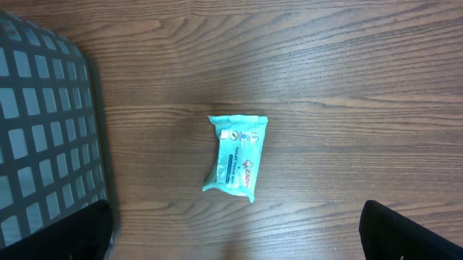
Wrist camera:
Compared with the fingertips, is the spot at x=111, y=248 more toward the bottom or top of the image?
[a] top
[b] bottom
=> [b]
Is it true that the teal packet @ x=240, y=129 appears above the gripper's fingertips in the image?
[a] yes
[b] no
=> [a]
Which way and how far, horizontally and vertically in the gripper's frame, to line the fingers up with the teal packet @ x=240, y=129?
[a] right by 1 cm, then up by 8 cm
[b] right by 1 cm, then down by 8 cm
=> [b]
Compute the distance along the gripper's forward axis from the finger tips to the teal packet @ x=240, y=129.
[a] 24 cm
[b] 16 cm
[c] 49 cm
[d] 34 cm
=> [a]
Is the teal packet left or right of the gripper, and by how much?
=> right by 1 cm
